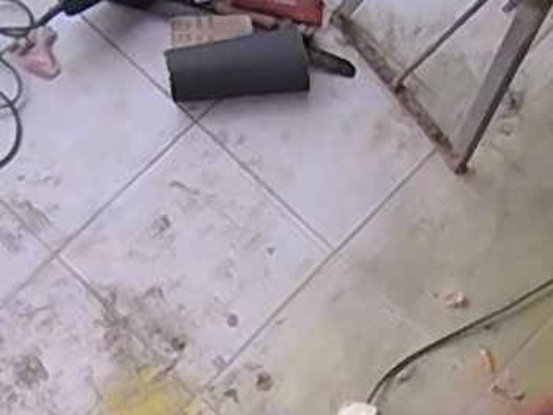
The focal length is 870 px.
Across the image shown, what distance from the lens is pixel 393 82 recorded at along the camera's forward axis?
1464mm

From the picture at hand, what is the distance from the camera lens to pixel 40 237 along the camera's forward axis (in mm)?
1368

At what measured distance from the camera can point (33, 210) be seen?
54.39 inches

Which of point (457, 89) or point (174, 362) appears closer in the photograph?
point (174, 362)

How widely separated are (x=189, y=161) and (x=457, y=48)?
48.9 cm

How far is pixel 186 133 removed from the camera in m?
1.41

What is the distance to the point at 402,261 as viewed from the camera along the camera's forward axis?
1.39m

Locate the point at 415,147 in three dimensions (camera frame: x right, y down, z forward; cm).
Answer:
(22.5, -9.7, 143.9)

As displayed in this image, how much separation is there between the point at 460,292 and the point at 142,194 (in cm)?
52.5

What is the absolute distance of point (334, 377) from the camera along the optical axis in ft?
4.39

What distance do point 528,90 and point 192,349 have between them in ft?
2.33

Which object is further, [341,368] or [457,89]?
[457,89]

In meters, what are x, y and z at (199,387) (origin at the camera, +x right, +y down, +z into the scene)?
(-0.118, 0.274, 1.318)

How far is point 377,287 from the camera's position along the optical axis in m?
1.37

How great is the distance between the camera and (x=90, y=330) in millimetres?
1327

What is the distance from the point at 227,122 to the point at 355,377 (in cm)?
45.3

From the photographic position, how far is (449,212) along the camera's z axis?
1.42 m

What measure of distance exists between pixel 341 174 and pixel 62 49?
502mm

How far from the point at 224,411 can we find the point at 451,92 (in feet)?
2.10

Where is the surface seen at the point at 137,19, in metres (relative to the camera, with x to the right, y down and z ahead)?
(-0.230, -0.310, 1.451)
